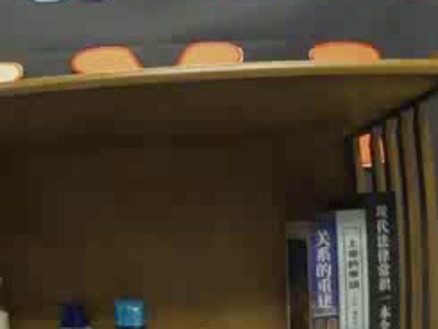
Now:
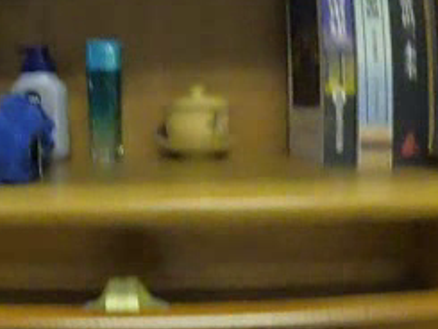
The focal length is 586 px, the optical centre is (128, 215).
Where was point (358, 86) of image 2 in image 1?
out of view
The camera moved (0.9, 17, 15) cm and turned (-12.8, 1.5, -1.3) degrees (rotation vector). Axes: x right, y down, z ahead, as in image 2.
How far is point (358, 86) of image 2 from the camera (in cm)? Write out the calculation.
Match in image 1: out of view, so can't triangulate
Depth ≈ 50.8 cm
